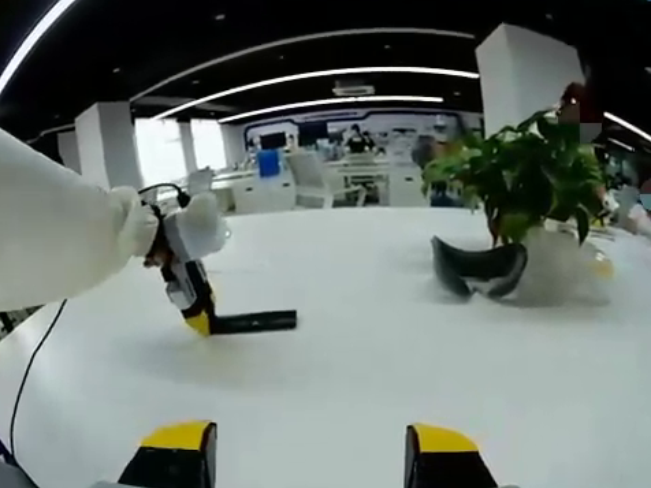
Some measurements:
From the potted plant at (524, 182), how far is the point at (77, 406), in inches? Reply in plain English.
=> Taking depth into account, the potted plant at (524, 182) and the point at (77, 406) are 28.4 in apart.
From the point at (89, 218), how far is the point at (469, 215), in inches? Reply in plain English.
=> Taking depth into account, the point at (89, 218) and the point at (469, 215) are 41.8 in apart.
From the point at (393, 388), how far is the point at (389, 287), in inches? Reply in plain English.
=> Taking depth into account, the point at (393, 388) and the point at (389, 287) are 9.2 in apart.
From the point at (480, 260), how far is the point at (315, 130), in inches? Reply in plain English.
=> Taking depth into account, the point at (480, 260) and the point at (315, 130) are 203.5 in apart.
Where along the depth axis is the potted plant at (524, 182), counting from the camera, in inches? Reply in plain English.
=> The potted plant at (524, 182) has a depth from the camera of 14.3 in.
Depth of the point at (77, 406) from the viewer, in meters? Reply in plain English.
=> The range from the camera to the point at (77, 406) is 0.227 m.
